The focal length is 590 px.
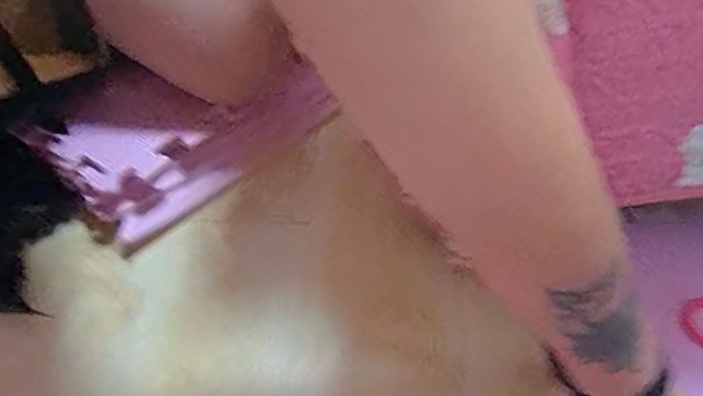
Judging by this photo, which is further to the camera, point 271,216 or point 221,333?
point 271,216

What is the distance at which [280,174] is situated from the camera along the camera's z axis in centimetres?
62.8

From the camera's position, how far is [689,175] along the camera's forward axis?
502 millimetres

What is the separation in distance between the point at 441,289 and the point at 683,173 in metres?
0.240

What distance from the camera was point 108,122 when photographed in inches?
23.74

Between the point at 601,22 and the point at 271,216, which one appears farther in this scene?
the point at 271,216

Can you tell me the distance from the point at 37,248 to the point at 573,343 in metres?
0.483

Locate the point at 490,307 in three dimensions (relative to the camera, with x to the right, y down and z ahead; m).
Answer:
(0.128, 0.101, 0.528)

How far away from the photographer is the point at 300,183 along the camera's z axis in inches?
24.53

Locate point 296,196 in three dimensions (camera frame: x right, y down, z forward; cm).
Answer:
(-5.5, 0.0, 62.0)

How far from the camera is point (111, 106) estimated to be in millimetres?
604

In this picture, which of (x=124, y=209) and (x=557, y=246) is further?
(x=124, y=209)

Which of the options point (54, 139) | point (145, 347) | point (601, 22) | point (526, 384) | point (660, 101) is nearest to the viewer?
point (601, 22)

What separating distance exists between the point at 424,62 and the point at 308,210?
0.380m

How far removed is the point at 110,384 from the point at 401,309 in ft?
0.855

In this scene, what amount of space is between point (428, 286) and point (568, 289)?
252 millimetres

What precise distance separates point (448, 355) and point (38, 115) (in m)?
0.435

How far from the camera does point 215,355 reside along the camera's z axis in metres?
0.535

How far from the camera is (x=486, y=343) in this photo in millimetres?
512

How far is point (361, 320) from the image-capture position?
1.828 feet

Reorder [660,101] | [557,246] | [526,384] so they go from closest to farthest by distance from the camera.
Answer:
[557,246] < [660,101] < [526,384]

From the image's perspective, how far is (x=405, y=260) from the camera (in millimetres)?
575

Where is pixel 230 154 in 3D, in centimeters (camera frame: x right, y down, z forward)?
(-12.3, -4.3, 63.5)
